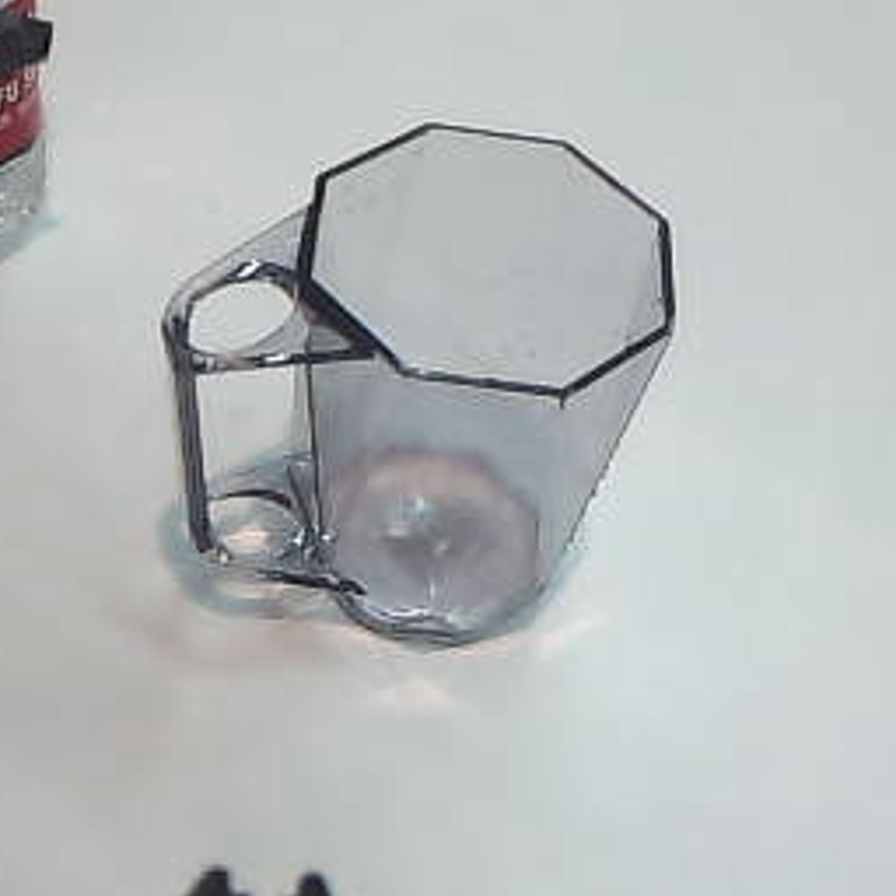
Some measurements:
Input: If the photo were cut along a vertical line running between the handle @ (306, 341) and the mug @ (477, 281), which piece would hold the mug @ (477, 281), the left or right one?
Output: Right
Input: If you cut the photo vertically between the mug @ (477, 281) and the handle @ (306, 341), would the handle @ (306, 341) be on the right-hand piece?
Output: No
